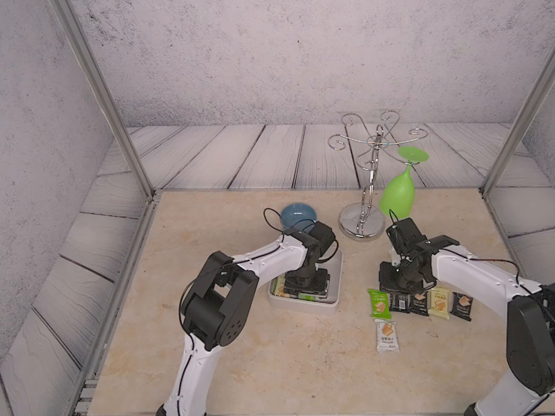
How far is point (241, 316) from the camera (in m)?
0.572
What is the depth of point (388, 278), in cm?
83.1
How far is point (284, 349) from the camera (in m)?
0.884
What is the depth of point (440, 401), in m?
0.807
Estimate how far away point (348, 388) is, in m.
0.833
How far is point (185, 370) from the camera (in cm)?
60.2
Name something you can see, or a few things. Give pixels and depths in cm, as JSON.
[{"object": "green cookie packet", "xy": [380, 302], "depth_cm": 94.9}, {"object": "white cookie packet", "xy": [387, 339], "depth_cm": 88.2}, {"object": "pale yellow cookie packet", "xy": [439, 297], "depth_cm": 95.9}, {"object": "green plastic wine glass", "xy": [397, 193], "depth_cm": 89.6}, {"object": "blue ceramic bowl", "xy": [294, 217], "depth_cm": 112.7}, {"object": "chrome wine glass rack", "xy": [365, 221], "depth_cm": 112.6}]
